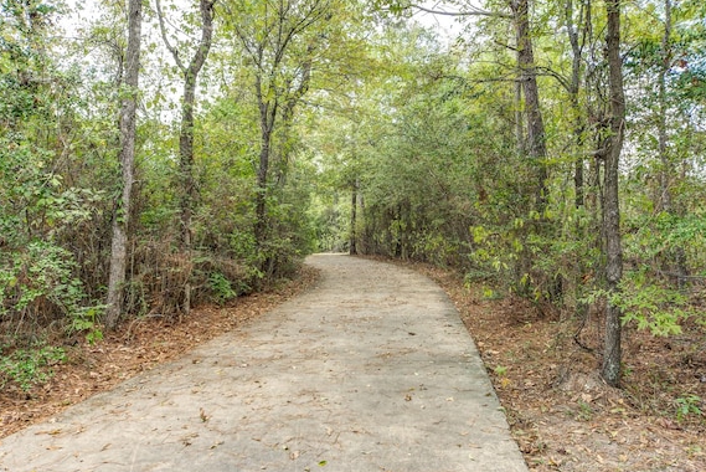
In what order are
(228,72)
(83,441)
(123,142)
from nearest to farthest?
(83,441) < (123,142) < (228,72)

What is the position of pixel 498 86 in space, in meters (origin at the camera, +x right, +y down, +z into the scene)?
(2.60, -2.67, 7.52)

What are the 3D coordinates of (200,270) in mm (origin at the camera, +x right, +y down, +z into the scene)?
(-2632, 587, 7383)

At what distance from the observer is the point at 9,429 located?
11.4ft

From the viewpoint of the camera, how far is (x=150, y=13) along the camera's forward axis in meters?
6.89

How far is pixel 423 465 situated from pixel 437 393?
1264mm

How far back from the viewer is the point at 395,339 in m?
5.96

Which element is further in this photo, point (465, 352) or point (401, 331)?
point (401, 331)

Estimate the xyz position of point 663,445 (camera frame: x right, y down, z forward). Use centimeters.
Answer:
(213, 143, 289)

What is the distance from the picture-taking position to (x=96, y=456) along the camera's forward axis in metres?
3.00

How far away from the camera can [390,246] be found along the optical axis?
67.3ft

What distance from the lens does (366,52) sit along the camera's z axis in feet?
35.2

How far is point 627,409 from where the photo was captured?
340 centimetres

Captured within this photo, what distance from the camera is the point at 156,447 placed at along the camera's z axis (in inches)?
122

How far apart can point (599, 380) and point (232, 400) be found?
3.29 m

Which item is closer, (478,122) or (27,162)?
(27,162)

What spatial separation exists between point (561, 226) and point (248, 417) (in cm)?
423

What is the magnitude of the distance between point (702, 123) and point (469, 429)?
305 cm

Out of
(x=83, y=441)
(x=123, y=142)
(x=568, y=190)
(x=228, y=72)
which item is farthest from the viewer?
(x=228, y=72)

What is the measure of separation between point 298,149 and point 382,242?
991 centimetres

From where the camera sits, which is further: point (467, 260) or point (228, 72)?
point (467, 260)

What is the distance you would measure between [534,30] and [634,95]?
81.6 inches

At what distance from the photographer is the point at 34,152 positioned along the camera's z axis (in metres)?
4.77
